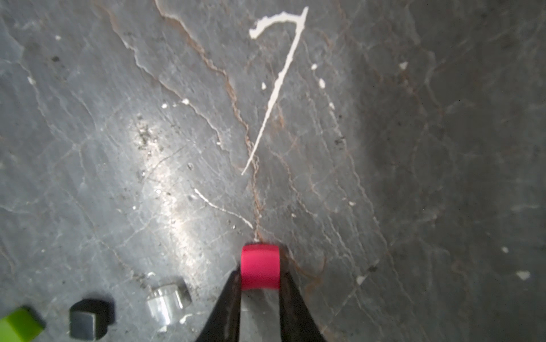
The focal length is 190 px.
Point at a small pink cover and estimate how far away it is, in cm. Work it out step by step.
Position in the image: (259, 267)
Endpoints: (240, 267), (279, 266)
Span in pixels = √((279 − 240)² + (267 − 266)²) = 39 px
Real span ≈ 1.8 cm
Distance from the camera = focal length × real span ÷ span in pixels = 190 × 1.8 ÷ 39 = 8.8 cm
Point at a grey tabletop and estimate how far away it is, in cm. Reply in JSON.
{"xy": [118, 148], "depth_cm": 8.9}
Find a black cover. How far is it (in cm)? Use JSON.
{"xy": [88, 321], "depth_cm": 9.5}
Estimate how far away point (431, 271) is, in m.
0.094
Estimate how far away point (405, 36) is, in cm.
7.8
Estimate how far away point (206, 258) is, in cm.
9.6
